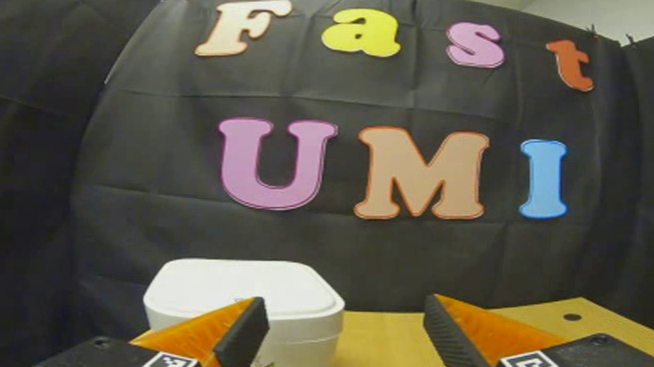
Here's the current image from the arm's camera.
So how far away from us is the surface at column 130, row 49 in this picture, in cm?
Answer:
87.9 centimetres
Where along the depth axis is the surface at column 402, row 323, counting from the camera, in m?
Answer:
0.742 metres
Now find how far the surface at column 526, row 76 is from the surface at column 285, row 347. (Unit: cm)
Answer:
98.1 centimetres
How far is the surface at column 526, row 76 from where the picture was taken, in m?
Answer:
0.768 metres
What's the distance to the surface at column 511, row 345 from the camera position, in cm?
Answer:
8.2 centimetres
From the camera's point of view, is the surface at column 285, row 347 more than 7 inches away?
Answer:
yes
